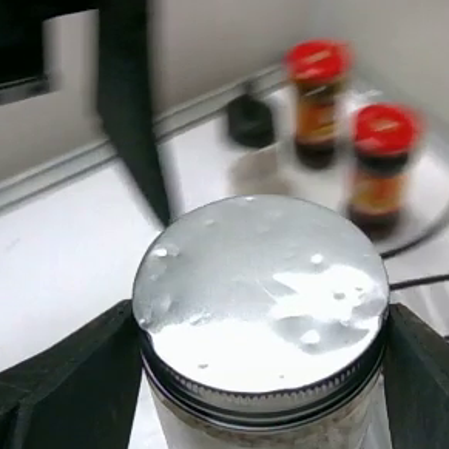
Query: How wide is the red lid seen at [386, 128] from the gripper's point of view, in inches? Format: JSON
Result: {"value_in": 2.2}
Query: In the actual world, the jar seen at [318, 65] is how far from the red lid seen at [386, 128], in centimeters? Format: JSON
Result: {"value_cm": 11.5}
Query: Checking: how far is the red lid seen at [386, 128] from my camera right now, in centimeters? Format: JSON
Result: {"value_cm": 54.9}
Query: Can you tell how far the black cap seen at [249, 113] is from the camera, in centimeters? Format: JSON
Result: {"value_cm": 59.6}
